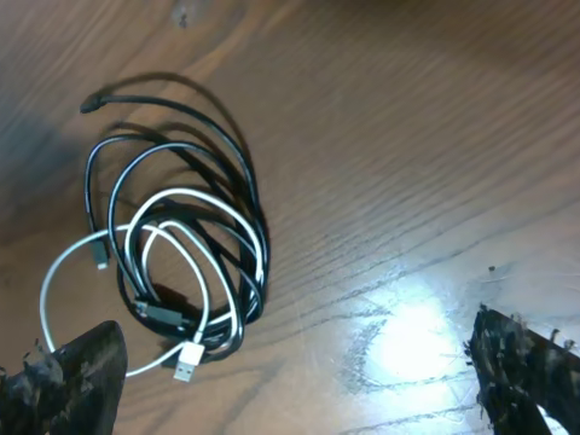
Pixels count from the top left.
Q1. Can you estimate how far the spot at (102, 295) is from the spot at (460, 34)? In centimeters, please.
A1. Approximately 30.9 centimeters

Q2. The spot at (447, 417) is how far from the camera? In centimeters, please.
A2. Approximately 24.1 centimeters

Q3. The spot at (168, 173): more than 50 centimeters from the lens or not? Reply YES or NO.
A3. NO

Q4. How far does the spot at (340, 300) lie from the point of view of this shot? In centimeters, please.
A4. Approximately 24.8 centimeters

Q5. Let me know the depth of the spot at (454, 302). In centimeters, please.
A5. Approximately 22.4 centimeters

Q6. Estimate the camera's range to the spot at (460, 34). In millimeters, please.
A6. Approximately 194 millimeters

